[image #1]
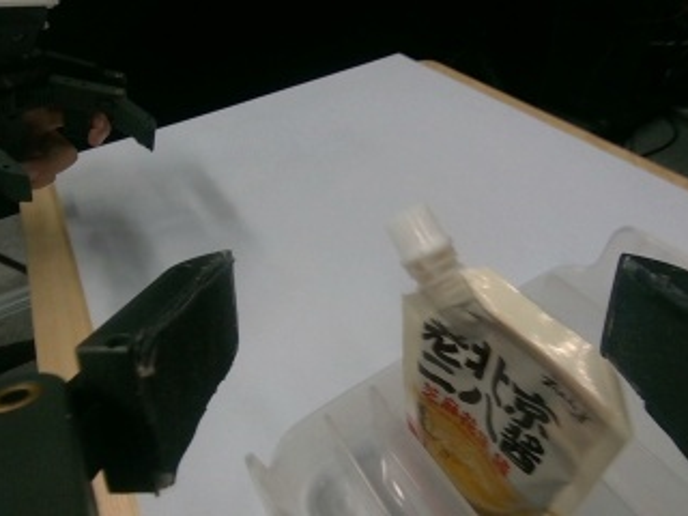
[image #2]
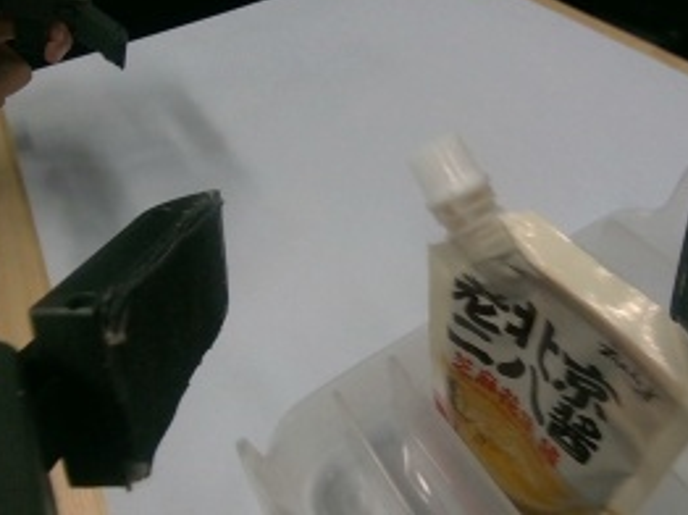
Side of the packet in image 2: right.
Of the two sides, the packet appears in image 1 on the right.
